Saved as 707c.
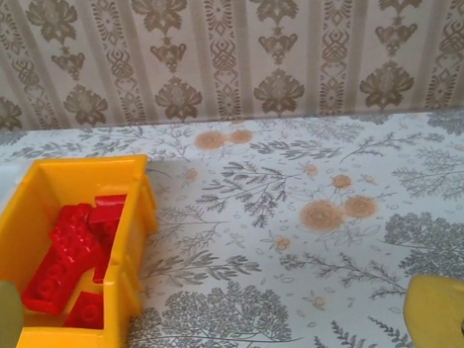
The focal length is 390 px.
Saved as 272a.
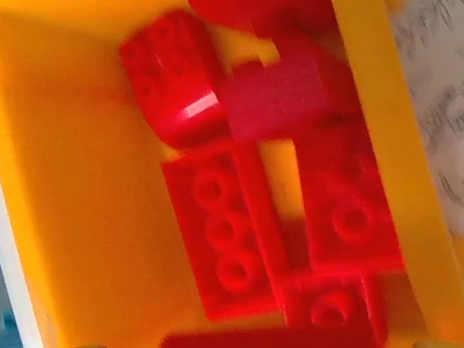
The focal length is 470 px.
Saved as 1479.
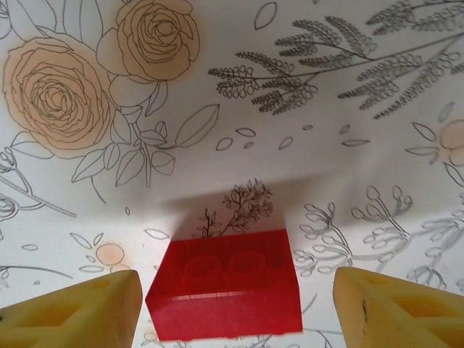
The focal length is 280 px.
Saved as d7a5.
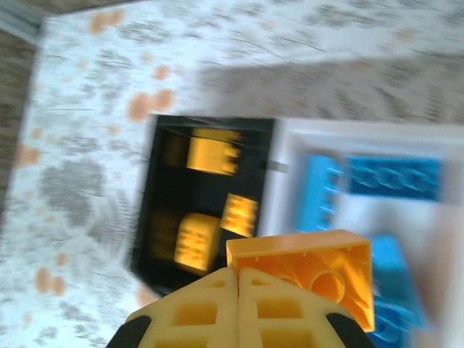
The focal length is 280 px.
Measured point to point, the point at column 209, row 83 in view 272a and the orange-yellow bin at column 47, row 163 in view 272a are 61 millimeters apart.
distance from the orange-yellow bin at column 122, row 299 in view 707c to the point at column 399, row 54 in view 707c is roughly 432 millimeters
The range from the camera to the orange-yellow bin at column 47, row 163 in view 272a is 151 millimeters.
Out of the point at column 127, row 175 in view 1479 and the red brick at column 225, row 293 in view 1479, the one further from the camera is the point at column 127, row 175 in view 1479.
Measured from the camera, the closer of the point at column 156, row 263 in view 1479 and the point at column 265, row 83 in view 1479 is the point at column 265, row 83 in view 1479.
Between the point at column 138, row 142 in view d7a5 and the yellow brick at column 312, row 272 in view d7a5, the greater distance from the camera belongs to the point at column 138, row 142 in view d7a5.
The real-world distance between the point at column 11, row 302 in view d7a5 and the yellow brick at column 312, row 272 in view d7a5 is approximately 562 millimeters.
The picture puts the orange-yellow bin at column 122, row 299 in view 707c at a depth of 290 millimeters.
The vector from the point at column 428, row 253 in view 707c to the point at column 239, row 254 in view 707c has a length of 171 millimeters.
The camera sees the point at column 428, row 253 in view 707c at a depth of 360 millimeters.
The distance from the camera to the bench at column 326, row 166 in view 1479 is 101 millimeters.
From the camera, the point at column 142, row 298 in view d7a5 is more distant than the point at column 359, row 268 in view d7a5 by 239 millimeters.
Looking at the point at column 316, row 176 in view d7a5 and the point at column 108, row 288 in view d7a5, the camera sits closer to the point at column 316, row 176 in view d7a5.
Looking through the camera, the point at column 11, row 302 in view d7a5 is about 459 millimeters away.
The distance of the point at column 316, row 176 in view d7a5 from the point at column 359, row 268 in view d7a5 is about 134 millimeters.
